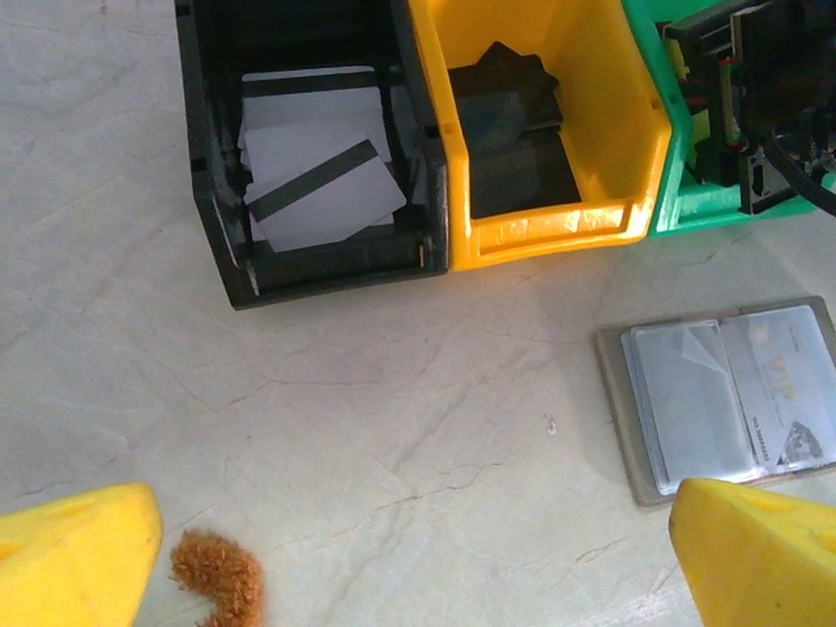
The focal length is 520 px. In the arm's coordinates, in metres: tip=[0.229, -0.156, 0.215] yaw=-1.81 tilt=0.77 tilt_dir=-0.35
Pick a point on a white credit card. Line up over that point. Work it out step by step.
White credit card: at (779, 355)
Where the gripper would land: (372, 488)
Offset right in the image ≈ 0.247 m
Offset up in the image ≈ 0.076 m
Image right, in the arm's axes = (cos(yaw), sin(yaw)) = (cos(-1.81), sin(-1.81)) = (-0.237, -0.972)
Image up, in the arm's axes = (-sin(yaw), cos(yaw)) = (0.972, -0.237)
Move = offset right · image right + offset up · image up = 0.247 · (-0.237, -0.972) + 0.076 · (0.972, -0.237) = (0.015, -0.258) m
Target = tip + move = (0.229, -0.156) + (0.015, -0.258) = (0.244, -0.414) m
Length of the move = √(0.015² + (-0.258)²) = 0.258 m
Lined up to begin with (within 0.02 m)? 0.258 ≥ 0.02, so no
